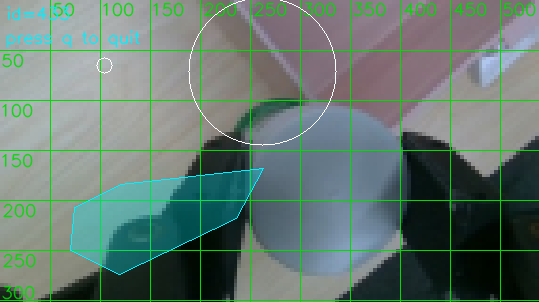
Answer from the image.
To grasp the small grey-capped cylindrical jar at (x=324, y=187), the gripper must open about 3.8 centimetres.
